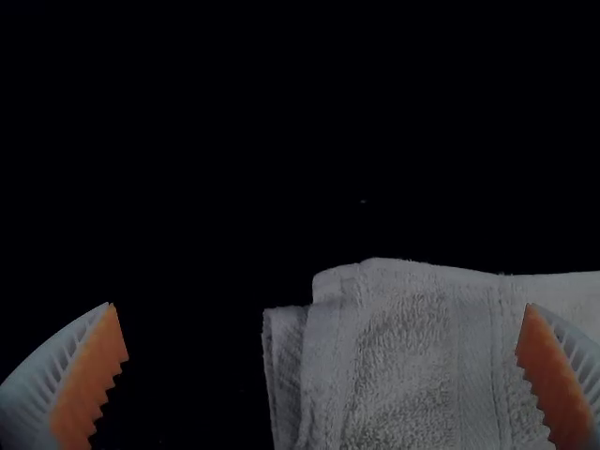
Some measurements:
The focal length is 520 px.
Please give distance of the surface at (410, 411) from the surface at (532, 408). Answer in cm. approx. 5.3cm
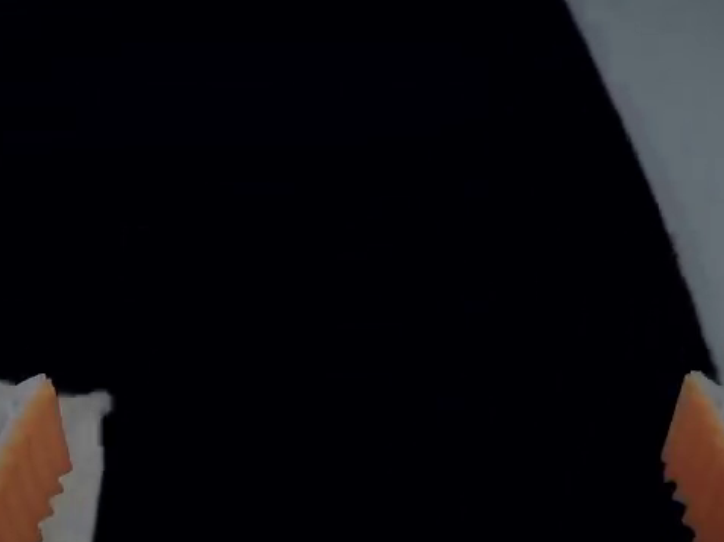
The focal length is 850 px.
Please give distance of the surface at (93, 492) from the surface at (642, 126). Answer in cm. approx. 36.7cm
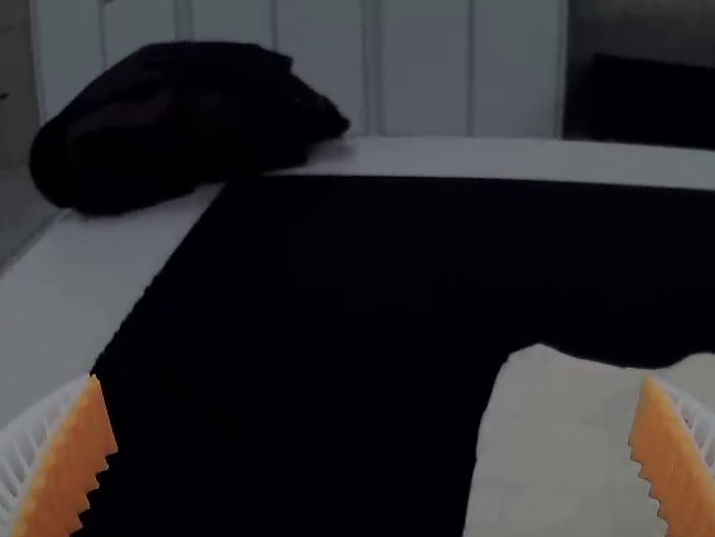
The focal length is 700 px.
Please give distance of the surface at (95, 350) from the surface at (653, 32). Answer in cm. approx. 373.5cm
